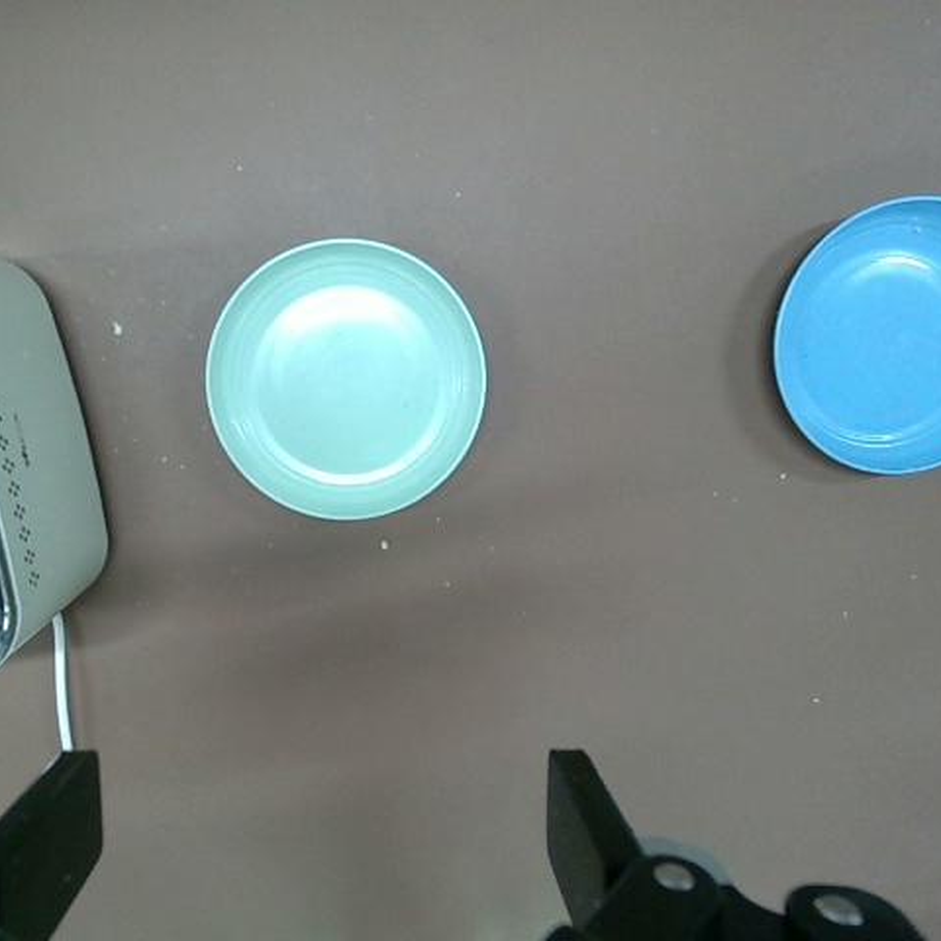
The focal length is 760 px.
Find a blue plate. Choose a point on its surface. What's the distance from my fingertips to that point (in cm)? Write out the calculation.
Where the fingertips would meet: pixel (326, 766), depth ≈ 16.4 cm
Blue plate: pixel (885, 342), depth ≈ 56.0 cm
Forward = object depth - fingertip depth = 56.0 - 16.4 = 39.6 cm
Right of the fingertips ≈ 39.0 cm
Down from the fingertips ≈ -16.4 cm
Straight-line distance = sqrt(forward^2 + right^2 + down^2) = sqrt(39.6^2 + 39.0^2 + (-16.4)^2) = 57.9 cm
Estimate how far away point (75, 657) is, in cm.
59.4
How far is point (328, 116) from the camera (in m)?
0.532
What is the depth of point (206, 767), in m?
0.613
